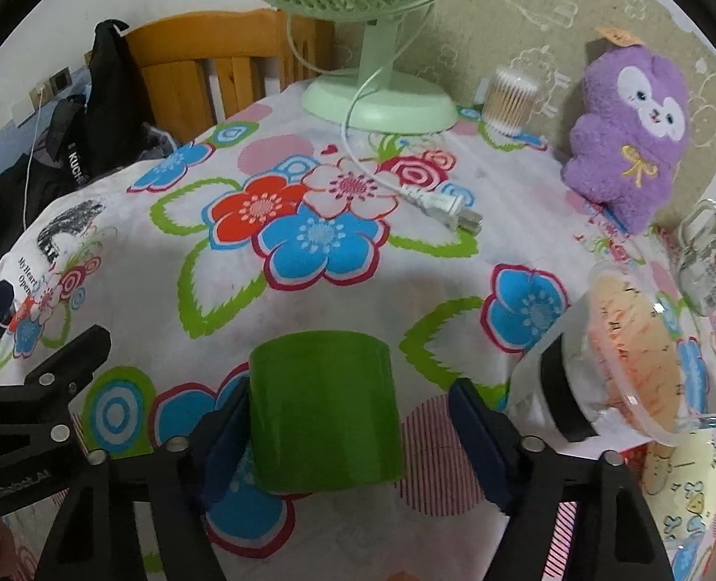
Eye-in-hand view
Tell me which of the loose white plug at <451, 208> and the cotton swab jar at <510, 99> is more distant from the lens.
The cotton swab jar, I'd say.
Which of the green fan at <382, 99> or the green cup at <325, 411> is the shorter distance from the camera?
the green cup
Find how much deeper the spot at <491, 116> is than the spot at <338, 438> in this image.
Around 214 millimetres, I think.
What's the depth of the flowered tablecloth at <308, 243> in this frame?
It's 172 millimetres away.
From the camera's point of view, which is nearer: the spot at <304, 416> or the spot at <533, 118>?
Pretty sure it's the spot at <304, 416>.
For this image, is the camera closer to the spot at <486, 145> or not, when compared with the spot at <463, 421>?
No
